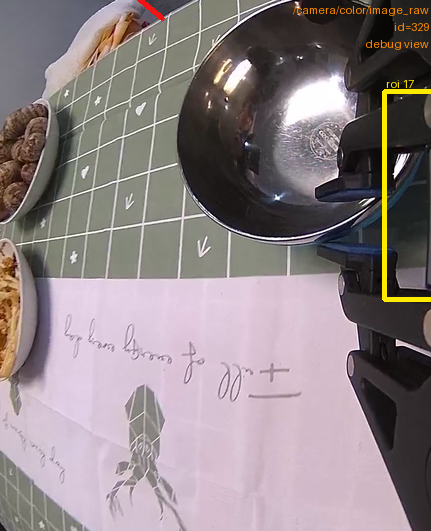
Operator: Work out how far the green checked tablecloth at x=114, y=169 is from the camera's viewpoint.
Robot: 14.7in
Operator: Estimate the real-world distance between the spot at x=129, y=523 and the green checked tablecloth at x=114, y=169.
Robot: 14.4in
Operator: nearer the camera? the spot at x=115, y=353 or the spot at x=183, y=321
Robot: The spot at x=183, y=321
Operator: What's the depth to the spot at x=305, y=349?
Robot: 8.7in
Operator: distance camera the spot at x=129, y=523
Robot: 11.6in
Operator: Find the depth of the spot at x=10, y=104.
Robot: 34.0in
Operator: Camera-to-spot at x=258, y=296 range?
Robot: 9.7in
